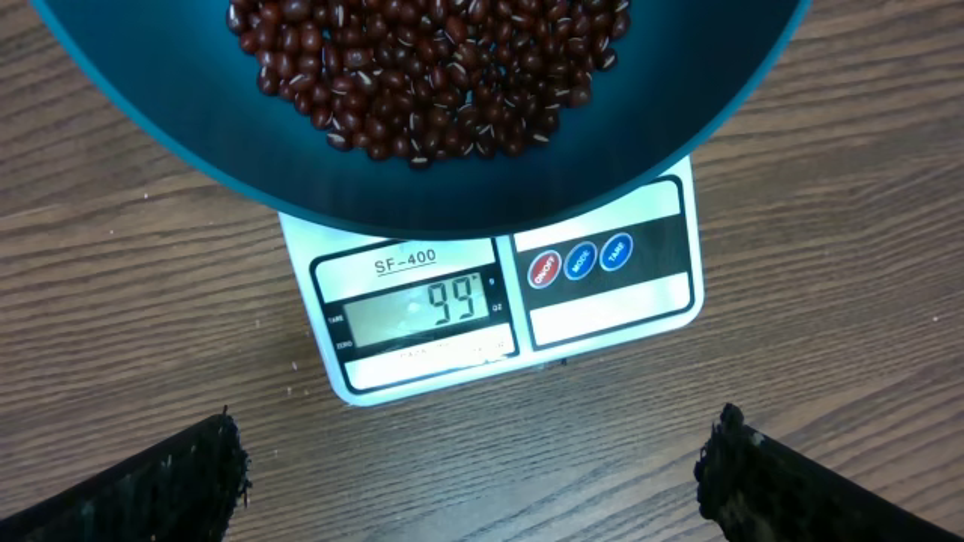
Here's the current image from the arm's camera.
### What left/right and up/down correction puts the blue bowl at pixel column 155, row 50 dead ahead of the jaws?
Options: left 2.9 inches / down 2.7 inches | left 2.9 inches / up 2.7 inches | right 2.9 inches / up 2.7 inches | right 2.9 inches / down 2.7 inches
left 2.9 inches / up 2.7 inches

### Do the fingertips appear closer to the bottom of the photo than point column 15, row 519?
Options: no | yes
no

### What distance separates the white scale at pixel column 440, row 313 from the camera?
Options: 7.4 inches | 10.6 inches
7.4 inches

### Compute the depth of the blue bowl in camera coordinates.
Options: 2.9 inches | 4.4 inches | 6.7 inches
4.4 inches

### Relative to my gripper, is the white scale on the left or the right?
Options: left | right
left

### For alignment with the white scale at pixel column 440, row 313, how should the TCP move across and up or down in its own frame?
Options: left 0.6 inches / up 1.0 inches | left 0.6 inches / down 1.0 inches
left 0.6 inches / down 1.0 inches

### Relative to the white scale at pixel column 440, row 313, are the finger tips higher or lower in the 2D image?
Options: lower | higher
lower

